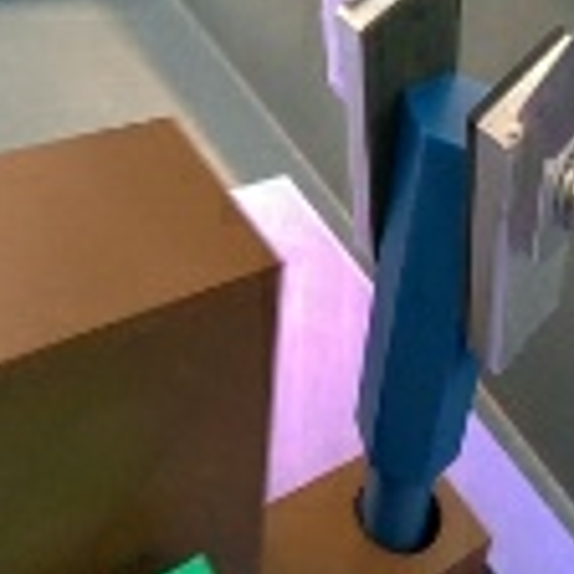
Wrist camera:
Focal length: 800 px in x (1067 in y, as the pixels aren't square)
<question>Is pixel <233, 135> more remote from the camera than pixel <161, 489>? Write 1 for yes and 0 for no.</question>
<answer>1</answer>
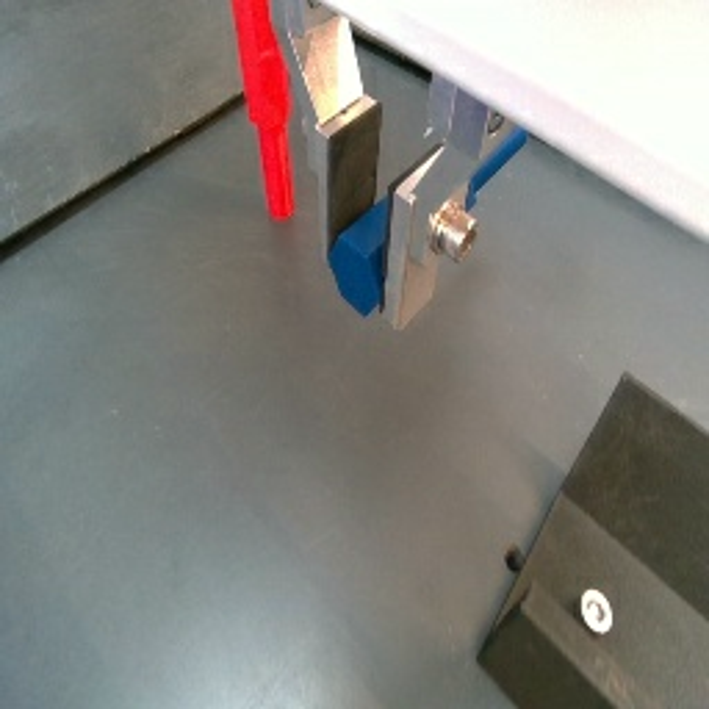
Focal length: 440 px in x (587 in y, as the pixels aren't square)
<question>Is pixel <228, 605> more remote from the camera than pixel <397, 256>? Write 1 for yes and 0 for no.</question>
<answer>1</answer>
